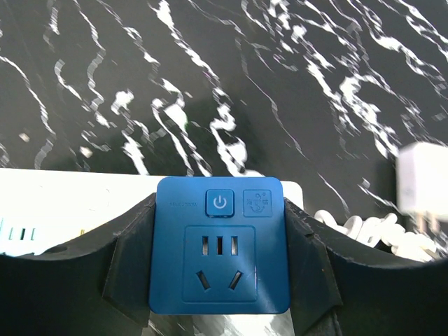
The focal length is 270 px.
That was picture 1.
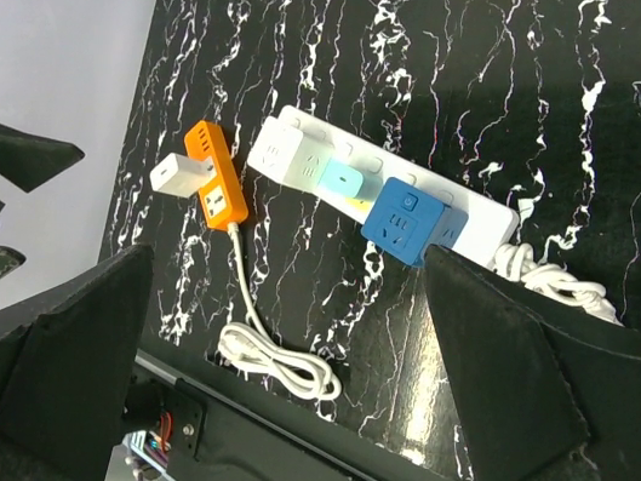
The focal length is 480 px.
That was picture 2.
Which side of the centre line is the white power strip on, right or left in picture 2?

right

